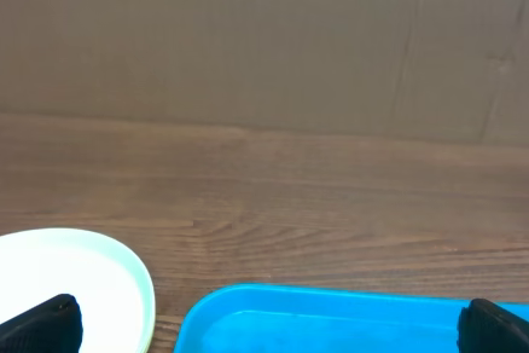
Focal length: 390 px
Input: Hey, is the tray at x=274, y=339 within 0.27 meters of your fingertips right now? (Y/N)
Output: Y
